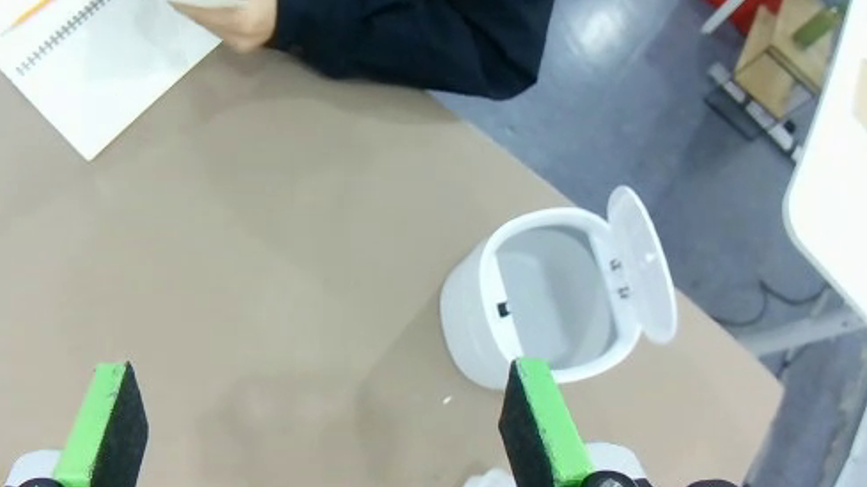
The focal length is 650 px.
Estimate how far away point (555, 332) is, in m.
0.60
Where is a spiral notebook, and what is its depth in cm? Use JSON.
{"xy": [101, 50], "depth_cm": 62.7}
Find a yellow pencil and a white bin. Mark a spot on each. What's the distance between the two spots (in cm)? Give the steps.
Yellow pencil: at (11, 27), depth: about 62.0 cm
White bin: at (566, 287), depth: about 59.3 cm
Offset across the image: about 65.4 cm
Depth offset = 62.0 - 59.3 = 2.7 cm
Distance = sqrt(offset across the image^2 + depth offset^2) = sqrt(65.4^2 + 2.7^2) = 65.5 cm
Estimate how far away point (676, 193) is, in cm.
172.1
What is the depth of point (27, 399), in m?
0.52
